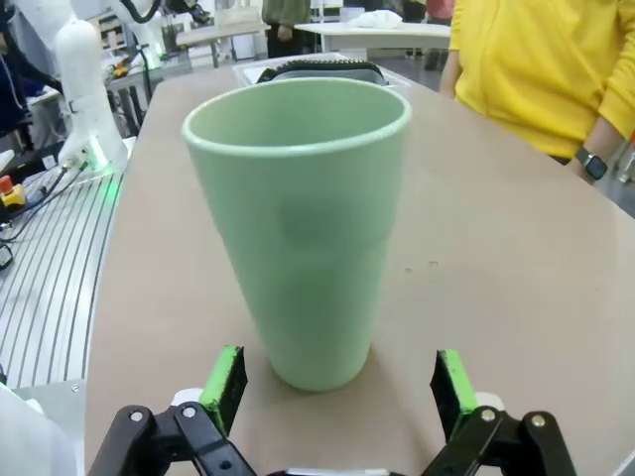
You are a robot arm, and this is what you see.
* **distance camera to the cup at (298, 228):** 112 mm
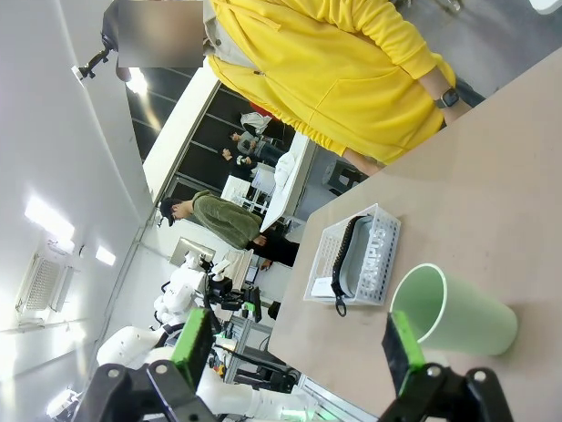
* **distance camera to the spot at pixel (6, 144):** 1489 mm
